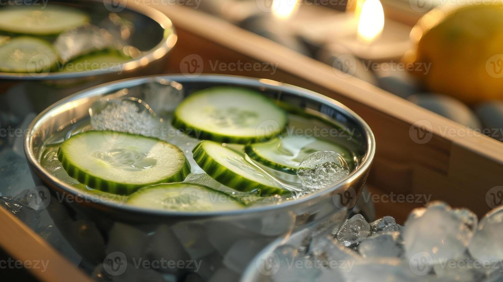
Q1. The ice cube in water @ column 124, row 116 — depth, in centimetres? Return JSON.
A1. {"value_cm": 28.9}

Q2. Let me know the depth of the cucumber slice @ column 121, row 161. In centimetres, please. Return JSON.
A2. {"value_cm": 25.7}

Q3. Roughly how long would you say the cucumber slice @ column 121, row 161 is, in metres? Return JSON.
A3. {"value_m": 0.048}

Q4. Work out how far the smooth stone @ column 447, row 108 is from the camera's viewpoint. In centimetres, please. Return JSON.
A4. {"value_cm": 35.5}

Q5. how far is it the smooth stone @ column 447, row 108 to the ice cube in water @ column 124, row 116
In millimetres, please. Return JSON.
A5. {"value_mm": 165}

